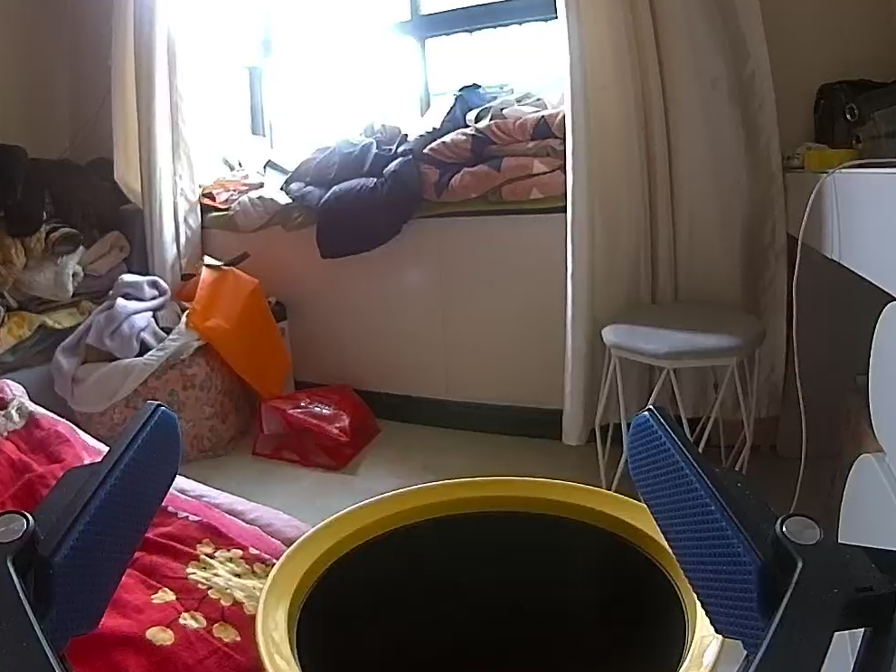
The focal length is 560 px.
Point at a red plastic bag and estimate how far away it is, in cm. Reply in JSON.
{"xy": [325, 424], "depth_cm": 151.9}
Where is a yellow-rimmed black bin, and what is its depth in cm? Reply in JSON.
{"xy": [551, 583], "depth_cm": 36.1}
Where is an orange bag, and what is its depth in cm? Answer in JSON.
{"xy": [230, 314], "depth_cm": 157.7}
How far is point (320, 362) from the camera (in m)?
1.824
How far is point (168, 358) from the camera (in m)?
1.445
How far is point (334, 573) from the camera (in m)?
0.326
